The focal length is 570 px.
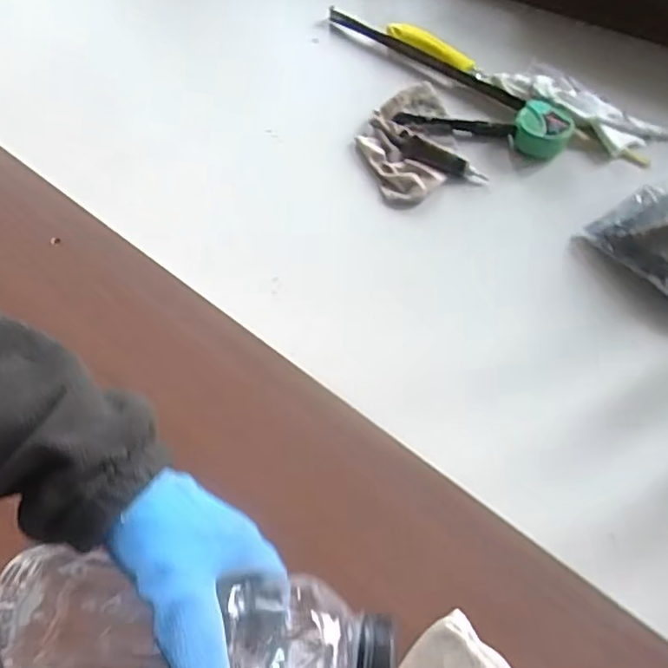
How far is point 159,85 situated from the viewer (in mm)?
1086

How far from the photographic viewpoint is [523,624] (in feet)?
1.522

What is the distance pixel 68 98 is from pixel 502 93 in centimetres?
86.6

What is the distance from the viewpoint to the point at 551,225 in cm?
65.1

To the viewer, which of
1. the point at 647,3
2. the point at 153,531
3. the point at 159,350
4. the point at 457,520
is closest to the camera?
the point at 153,531

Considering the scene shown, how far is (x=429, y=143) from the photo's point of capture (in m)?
0.703

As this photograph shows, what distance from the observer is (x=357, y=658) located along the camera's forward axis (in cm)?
29.5

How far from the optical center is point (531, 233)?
2.140ft

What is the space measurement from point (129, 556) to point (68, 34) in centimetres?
122.5

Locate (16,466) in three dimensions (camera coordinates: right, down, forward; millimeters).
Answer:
(-165, 69, 298)

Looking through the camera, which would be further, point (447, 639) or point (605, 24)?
point (605, 24)

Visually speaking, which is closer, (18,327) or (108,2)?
(18,327)

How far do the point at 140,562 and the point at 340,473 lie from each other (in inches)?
10.83

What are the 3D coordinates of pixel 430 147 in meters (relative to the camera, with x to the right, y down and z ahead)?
(0.117, -0.226, 0.693)

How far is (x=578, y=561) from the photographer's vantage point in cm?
50.8

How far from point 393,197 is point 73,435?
486mm

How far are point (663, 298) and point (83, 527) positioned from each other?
578mm

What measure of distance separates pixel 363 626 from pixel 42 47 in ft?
4.283

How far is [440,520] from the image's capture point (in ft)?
1.686

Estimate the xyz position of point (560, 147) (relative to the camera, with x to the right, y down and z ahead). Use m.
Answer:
(0.271, -0.222, 0.682)

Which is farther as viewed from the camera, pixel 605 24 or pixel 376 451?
pixel 605 24

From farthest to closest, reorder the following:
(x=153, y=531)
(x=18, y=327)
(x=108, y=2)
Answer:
1. (x=108, y=2)
2. (x=18, y=327)
3. (x=153, y=531)

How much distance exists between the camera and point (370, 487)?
0.535 metres
